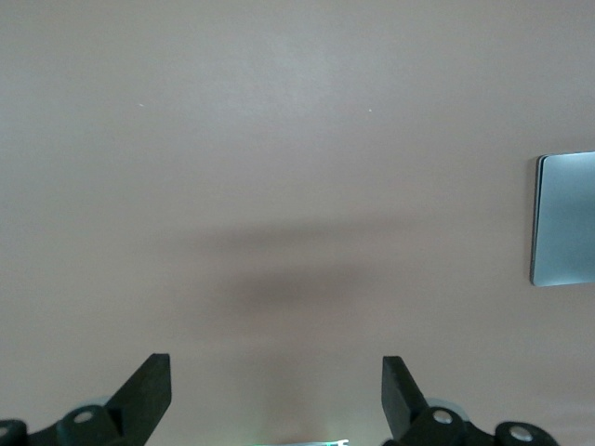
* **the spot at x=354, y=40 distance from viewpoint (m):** 0.50
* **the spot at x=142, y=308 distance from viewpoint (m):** 0.58
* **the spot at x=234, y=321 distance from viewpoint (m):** 0.59
